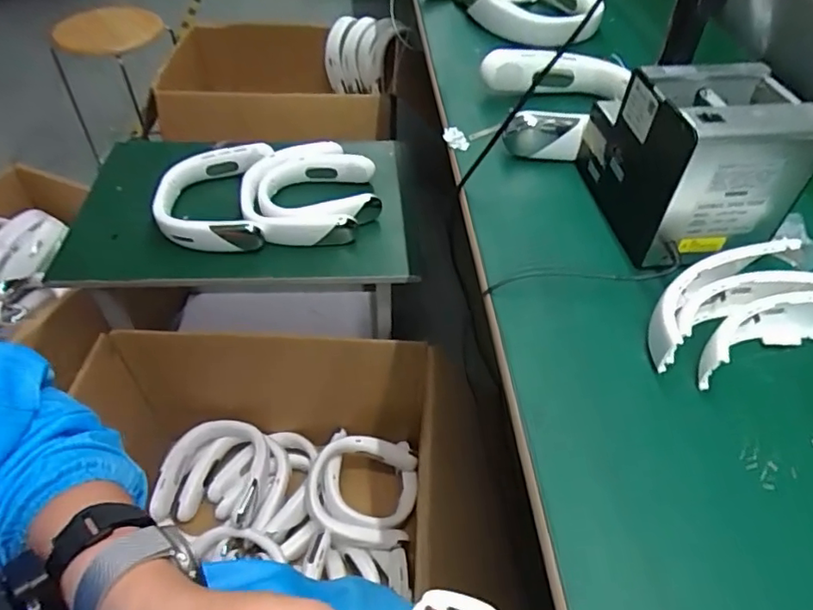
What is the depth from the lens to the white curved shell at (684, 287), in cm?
49.1
